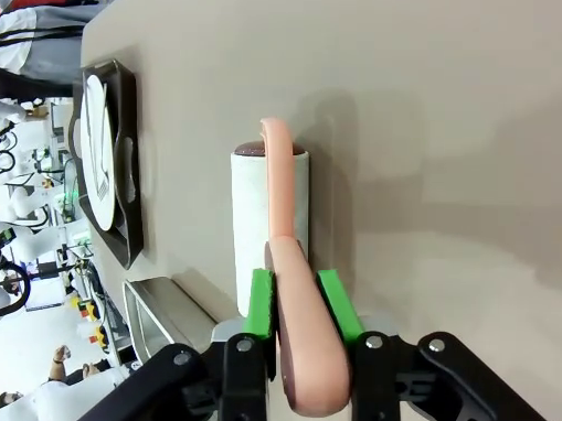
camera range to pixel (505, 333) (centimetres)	15.4
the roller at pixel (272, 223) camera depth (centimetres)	17.7
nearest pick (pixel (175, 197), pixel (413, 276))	pixel (413, 276)
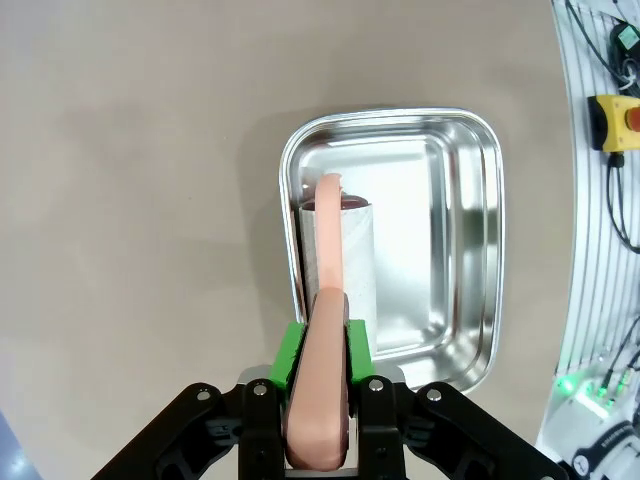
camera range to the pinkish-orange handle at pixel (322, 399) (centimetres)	10.1
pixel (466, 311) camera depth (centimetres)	24.7
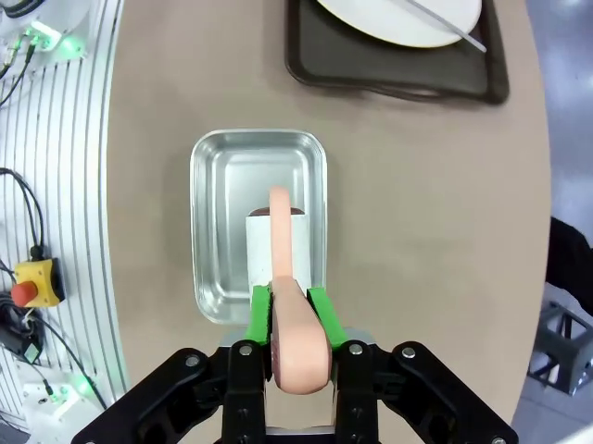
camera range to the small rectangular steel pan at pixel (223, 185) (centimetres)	35.5
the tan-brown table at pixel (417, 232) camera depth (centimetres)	37.7
